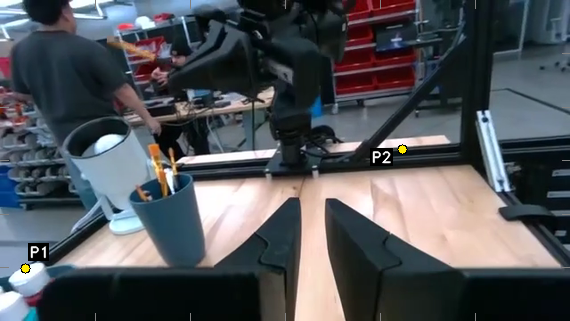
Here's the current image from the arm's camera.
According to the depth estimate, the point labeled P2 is 63 centimeters from the camera.
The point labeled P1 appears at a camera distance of 30 centimeters.
